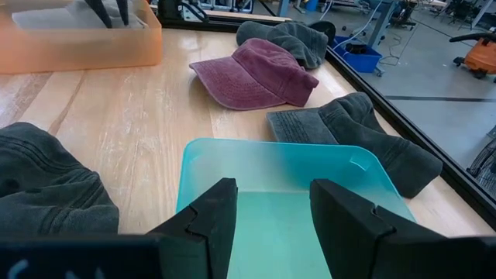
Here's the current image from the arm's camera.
Operator: Between the stitched brim at <235, 89> and the orange bin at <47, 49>, which sits closer to the tool tip?
Robot: stitched brim
Operator: How far are the pincers' tips from the teal tray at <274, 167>, in millimeters? Roughly is fine.
Robot: 149
Operator: From the wrist camera view, how far is the dark hat at <342, 123> from the fingertips, in millimeters? Roughly is fine.
Robot: 230
